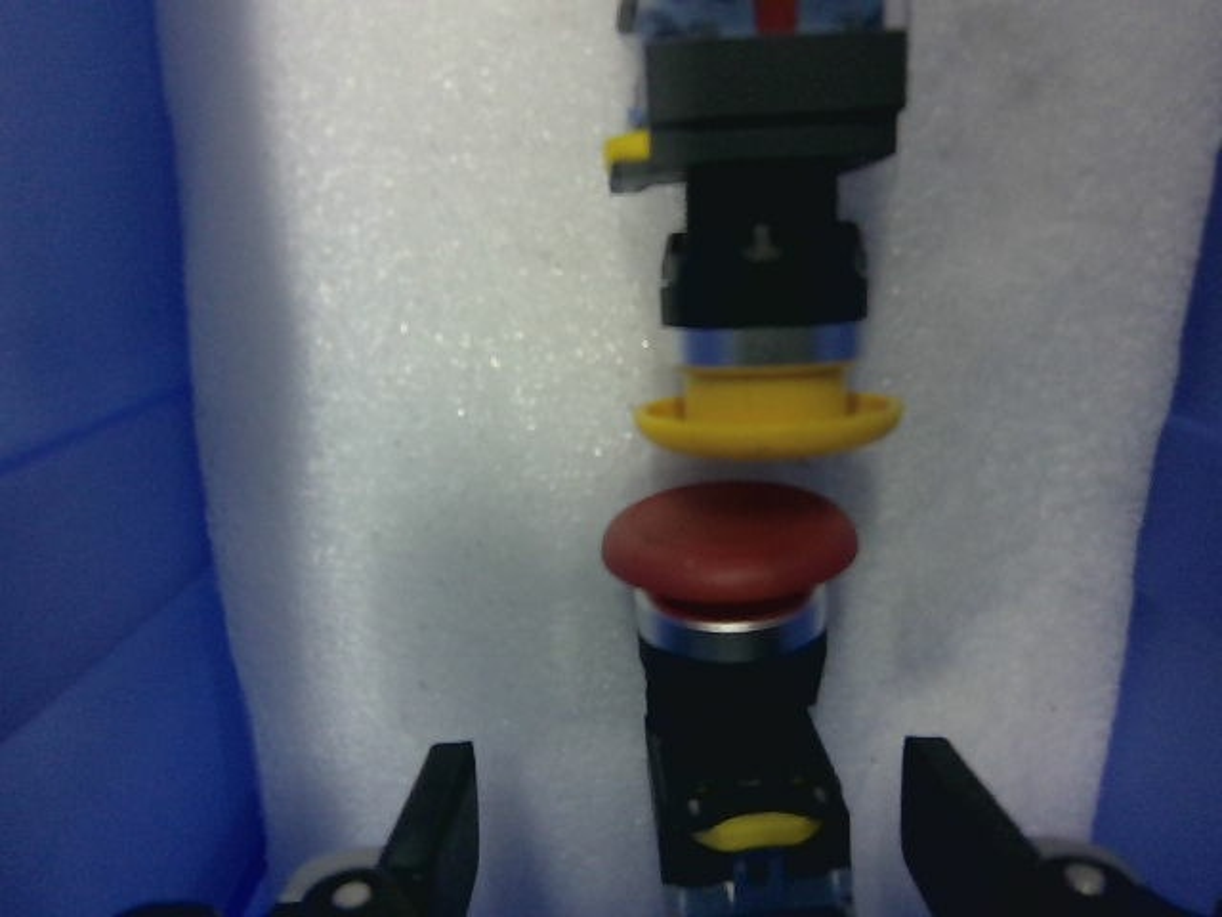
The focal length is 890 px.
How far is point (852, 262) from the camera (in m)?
0.121
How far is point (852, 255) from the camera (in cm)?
12.1
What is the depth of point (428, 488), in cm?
15.3
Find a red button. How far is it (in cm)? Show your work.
Location: (736, 543)
Endpoints: (604, 542), (856, 542)
Apparent size = 856 - 604 = 252 px
Real size: about 3.8 cm
Distance from the camera = focal length * real size / apparent size = 890 * 3.8 / 252 = 13.4 cm
